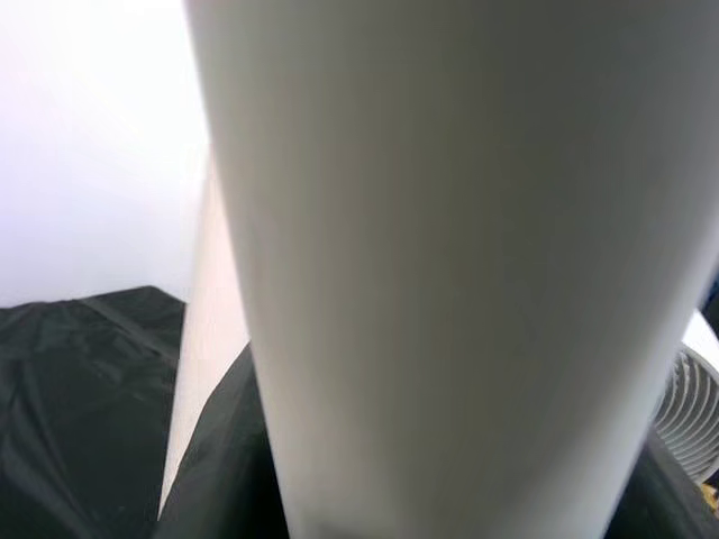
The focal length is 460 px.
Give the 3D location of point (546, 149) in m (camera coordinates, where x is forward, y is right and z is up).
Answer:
(0.045, 0.018, 0.012)

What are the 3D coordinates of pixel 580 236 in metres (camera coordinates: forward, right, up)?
(0.048, 0.023, 0.003)

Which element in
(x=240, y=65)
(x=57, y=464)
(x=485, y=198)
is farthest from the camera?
(x=57, y=464)

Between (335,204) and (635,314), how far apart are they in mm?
39

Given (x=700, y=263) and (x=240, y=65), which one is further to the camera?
(x=240, y=65)

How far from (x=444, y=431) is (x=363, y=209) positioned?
2.9 centimetres

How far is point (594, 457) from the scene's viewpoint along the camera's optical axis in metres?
0.061

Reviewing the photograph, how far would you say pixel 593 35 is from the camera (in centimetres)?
4.3

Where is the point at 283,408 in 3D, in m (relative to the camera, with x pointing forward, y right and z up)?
(0.069, -0.012, -0.021)

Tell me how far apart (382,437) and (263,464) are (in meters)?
0.020

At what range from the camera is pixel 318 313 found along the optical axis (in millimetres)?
62

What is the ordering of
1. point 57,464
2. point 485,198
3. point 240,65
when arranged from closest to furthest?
point 485,198 < point 240,65 < point 57,464

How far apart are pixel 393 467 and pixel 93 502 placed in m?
0.347

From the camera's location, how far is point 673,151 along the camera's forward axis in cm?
4.7

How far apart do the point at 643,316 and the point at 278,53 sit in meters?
0.060

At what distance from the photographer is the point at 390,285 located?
0.180 feet

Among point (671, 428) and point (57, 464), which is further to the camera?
point (671, 428)

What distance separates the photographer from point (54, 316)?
48.4 cm

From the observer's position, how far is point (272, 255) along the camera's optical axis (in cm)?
6.4

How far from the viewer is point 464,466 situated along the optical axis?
0.057 meters

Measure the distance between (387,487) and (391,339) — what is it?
0.021 meters

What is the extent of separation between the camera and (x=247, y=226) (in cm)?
7.3

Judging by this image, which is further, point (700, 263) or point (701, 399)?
point (701, 399)
